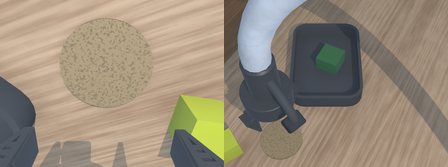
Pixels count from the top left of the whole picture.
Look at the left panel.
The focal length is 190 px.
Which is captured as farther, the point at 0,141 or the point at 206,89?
the point at 0,141

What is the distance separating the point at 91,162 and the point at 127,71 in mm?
131

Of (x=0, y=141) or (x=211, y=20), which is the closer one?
(x=211, y=20)

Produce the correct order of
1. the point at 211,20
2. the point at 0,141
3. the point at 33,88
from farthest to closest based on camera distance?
the point at 0,141, the point at 33,88, the point at 211,20

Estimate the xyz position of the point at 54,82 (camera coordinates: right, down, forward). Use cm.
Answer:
(-5.7, -0.1, 18.9)

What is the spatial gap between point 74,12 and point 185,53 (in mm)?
105

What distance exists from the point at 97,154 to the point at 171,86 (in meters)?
0.120

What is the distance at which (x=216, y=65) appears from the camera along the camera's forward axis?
182 mm

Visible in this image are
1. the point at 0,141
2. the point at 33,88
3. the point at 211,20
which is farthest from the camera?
the point at 0,141

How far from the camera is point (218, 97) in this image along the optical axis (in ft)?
0.646

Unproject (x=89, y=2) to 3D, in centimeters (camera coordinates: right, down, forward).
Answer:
(-1.9, -6.7, 15.7)

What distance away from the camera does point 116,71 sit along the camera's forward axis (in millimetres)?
180

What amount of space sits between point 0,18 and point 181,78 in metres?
0.172

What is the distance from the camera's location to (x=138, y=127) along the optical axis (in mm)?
213

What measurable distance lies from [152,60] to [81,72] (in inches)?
2.63

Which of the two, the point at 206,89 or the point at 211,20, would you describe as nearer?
the point at 211,20

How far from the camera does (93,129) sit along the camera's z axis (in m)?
0.214

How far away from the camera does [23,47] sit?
0.568ft

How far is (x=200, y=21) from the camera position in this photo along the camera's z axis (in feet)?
0.541

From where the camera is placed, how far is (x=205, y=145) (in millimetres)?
168

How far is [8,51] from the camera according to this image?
0.175m

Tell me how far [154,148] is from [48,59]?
15.6 cm

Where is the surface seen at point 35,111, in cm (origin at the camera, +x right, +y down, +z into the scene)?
(-8.2, 3.0, 20.4)
